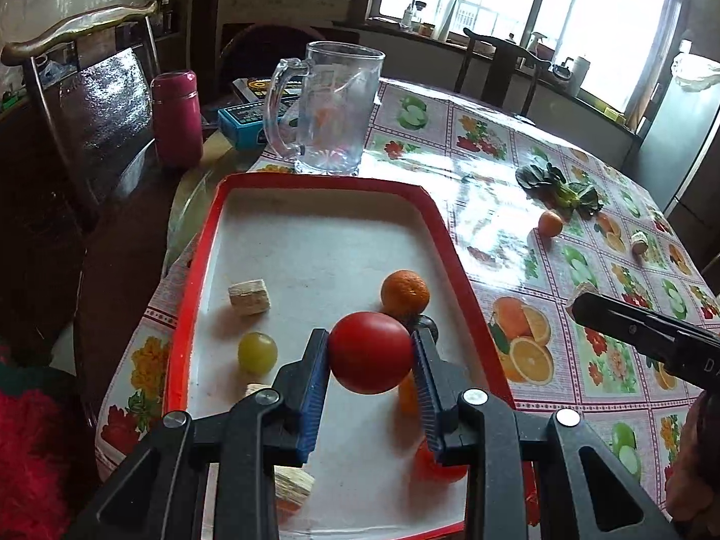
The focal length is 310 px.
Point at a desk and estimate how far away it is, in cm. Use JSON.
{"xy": [486, 167], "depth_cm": 44.6}
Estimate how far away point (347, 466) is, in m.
0.155
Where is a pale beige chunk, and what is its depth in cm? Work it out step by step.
Position in the image: (249, 296)
Edge pixels: (245, 281), (253, 315)
Apparent size = sqrt((253 - 245)**2 + (315 - 281)**2) = 35 px
Actual size ~ 2.4 cm
Depth = focal length * actual size / apparent size = 310 * 2.4 / 35 = 21.3 cm
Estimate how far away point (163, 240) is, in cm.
28.2
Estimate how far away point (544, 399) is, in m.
0.207
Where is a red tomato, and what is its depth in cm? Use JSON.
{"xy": [370, 352], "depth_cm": 10.3}
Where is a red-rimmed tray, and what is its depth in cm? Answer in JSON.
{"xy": [450, 238], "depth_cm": 27.0}
